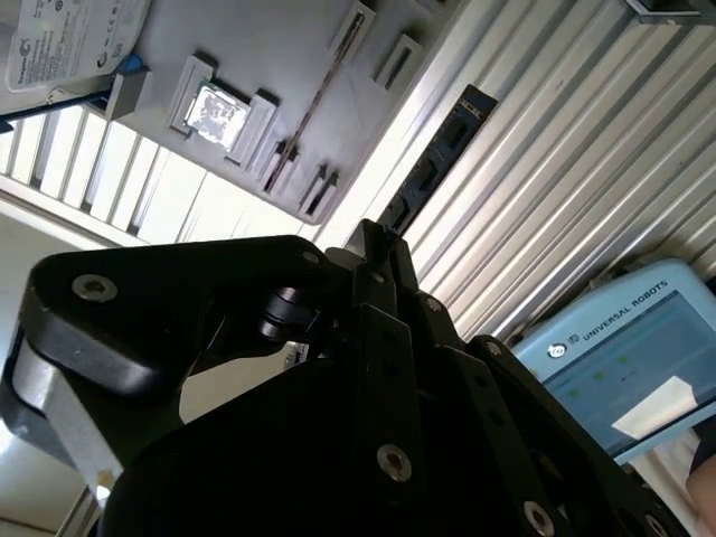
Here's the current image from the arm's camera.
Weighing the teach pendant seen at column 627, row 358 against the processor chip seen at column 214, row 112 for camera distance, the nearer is the processor chip.
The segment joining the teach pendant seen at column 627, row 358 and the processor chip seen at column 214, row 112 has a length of 41 centimetres.
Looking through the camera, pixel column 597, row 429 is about 45 centimetres away.
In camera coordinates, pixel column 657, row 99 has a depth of 32 centimetres.
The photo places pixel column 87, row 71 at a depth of 25 centimetres.
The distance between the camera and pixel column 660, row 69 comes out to 31 centimetres.
